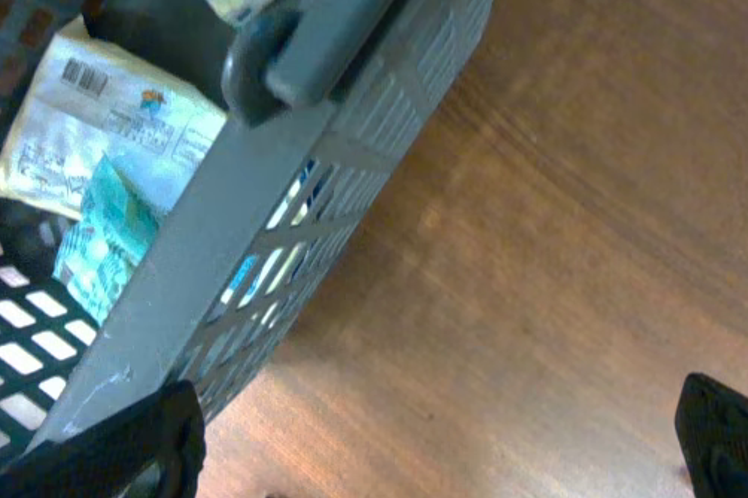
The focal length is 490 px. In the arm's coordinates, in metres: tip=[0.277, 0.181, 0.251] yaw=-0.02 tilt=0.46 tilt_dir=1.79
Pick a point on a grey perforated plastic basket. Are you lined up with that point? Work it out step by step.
Grey perforated plastic basket: pixel (230, 233)
Spot straight below the gripper: (482, 276)
Offset right in the image ≈ -0.066 m
Offset up in the image ≈ 0.033 m
Image right, in the arm's axes = (cos(yaw), sin(yaw)) = (cos(-0.02), sin(-0.02)) = (1.000, -0.020)
Image up, in the arm's axes = (-sin(yaw), cos(yaw)) = (0.020, 1.000)
Move = offset right · image right + offset up · image up = -0.066 · (1.000, -0.020) + 0.033 · (0.020, 1.000) = (-0.065, 0.034) m
Goal = tip + move = (0.277, 0.181) + (-0.065, 0.034) = (0.212, 0.215) m
Distance to move = √((-0.065)² + 0.034²) = 0.073 m
Lined up (within 0.02 m)? 0.073 ≥ 0.02, so no
